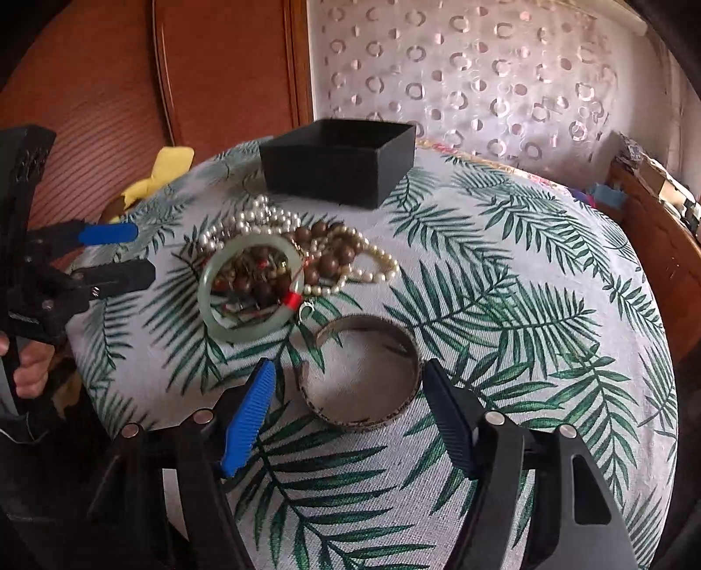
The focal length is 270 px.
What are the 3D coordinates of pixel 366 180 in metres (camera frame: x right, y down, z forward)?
(0.015, -0.097, 0.211)

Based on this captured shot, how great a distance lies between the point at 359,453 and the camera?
103 mm

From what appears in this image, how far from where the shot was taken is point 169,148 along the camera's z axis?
489 millimetres

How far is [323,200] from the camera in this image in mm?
248

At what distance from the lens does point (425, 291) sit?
164 millimetres

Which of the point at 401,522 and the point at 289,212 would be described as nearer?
the point at 401,522

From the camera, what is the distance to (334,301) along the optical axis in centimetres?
16.2

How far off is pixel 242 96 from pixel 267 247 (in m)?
1.126

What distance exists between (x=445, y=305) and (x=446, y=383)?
0.238 feet

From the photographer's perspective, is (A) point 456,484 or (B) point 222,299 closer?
(A) point 456,484

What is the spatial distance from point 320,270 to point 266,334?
52 millimetres

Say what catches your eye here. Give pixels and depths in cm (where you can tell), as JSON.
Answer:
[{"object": "open black box", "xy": [340, 160], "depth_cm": 20.7}, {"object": "metal cuff bracelet", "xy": [362, 382]}, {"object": "pale green jade bangle", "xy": [250, 287]}]

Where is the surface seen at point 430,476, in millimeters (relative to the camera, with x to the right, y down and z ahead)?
(35, 77, 93)

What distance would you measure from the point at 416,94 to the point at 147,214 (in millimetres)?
2039

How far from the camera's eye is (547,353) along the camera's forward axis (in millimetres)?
126

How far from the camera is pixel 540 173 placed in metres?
1.492

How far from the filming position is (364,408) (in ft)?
0.385

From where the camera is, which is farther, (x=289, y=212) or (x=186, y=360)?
(x=289, y=212)
